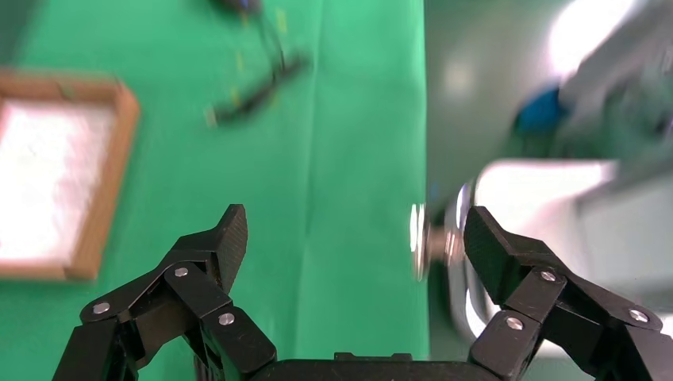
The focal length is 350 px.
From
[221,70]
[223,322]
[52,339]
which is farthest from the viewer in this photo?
[221,70]

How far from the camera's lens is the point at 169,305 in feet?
0.33

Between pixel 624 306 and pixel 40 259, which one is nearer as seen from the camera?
pixel 624 306

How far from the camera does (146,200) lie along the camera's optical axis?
411mm

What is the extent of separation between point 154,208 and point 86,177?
9.3cm

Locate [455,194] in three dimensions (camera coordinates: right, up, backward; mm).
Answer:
(150, 1, -437)

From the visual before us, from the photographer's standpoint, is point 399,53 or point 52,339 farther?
point 399,53

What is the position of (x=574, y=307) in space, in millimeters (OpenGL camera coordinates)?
(70, -33, -101)

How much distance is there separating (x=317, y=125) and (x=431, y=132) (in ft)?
0.50

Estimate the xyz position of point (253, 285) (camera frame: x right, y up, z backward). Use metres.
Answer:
(-0.094, -0.102, -0.389)

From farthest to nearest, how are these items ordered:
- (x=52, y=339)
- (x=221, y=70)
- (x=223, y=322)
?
(x=221, y=70) > (x=52, y=339) > (x=223, y=322)

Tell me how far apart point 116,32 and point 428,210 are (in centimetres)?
49.1

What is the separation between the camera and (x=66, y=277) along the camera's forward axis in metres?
0.36

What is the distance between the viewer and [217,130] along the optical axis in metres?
0.44

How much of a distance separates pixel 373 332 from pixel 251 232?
0.583 feet

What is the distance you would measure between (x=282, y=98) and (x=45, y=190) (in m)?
0.30

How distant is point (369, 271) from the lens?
0.39m

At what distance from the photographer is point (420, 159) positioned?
1.435 feet

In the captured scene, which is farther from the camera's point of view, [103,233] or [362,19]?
[362,19]

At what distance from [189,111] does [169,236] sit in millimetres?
164

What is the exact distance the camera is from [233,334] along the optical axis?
8.0 cm

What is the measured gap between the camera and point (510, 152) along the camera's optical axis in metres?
0.46

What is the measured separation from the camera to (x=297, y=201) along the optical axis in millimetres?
416
